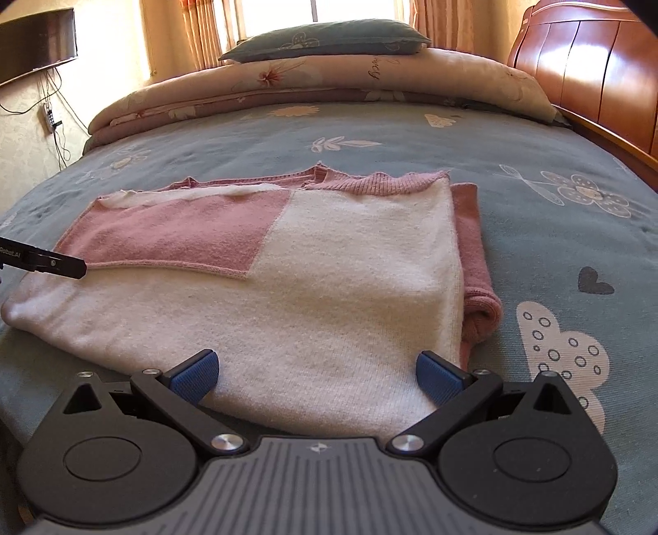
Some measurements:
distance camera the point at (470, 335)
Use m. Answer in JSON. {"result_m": 0.152}
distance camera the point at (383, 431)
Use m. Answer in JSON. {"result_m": 0.113}
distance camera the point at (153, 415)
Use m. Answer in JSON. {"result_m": 0.069}
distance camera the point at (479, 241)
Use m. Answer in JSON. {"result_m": 0.203}
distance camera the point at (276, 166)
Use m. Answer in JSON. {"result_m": 0.395}
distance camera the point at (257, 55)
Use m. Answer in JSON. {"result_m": 0.813}
